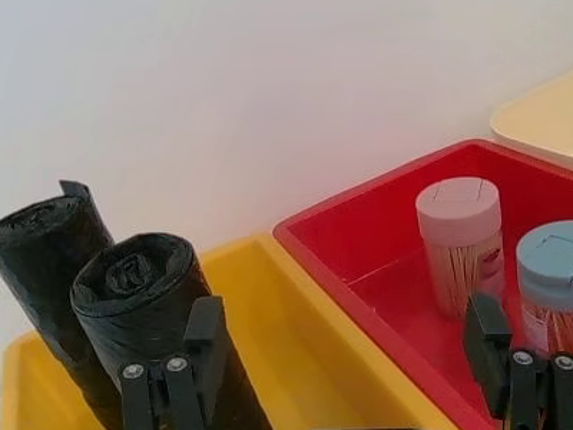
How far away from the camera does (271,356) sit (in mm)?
386

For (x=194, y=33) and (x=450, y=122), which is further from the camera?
(x=450, y=122)

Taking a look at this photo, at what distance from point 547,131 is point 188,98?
336mm

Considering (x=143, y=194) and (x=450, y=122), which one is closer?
(x=143, y=194)

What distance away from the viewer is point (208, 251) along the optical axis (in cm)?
40.6

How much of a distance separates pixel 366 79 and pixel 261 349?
23.5cm

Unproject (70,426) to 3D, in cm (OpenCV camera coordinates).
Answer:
(-13.6, 13.4, 35.9)

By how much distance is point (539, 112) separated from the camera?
52.0 centimetres

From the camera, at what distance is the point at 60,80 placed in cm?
37.4

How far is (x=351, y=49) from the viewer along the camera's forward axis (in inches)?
18.07

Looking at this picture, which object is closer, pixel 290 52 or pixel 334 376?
pixel 334 376

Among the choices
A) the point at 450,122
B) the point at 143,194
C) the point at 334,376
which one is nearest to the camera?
the point at 334,376

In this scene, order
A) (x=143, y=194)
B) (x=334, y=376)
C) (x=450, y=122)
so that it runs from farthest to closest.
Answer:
(x=450, y=122) → (x=143, y=194) → (x=334, y=376)

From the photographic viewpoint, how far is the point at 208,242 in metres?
0.445

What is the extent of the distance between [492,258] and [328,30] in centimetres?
21.9

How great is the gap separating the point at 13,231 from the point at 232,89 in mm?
211

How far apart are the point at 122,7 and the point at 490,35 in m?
0.323

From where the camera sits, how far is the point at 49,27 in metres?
0.364

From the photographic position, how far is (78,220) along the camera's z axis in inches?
10.16

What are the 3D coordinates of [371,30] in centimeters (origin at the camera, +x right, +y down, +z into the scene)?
(6.9, -14.8, 46.2)

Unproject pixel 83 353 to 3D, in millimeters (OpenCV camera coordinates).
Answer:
(-95, 65, 269)

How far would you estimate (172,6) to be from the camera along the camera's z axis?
1.286 feet

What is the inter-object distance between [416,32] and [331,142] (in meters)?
0.119
